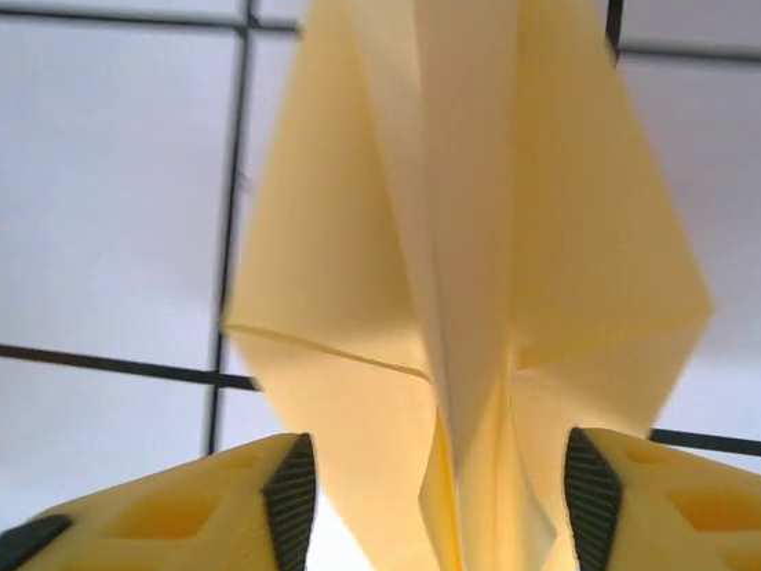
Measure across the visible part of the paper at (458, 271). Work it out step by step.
Actual size ≈ 12.2 cm
Edge pixels: (246, 358), (665, 188)
Apparent size = √((665 − 246)² + (358 − 188)²) = 452 px
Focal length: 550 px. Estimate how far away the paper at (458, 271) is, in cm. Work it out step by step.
Distance from the camera = focal length × actual size / apparent size = 550 × 12.2 / 452 = 14.8 cm
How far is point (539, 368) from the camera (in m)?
0.14
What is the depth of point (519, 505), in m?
0.13
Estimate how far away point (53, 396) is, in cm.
16.0
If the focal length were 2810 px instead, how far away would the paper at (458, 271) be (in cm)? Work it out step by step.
Distance from the camera = focal length × actual size / apparent size = 2810 × 12.2 / 452 = 75.8 cm
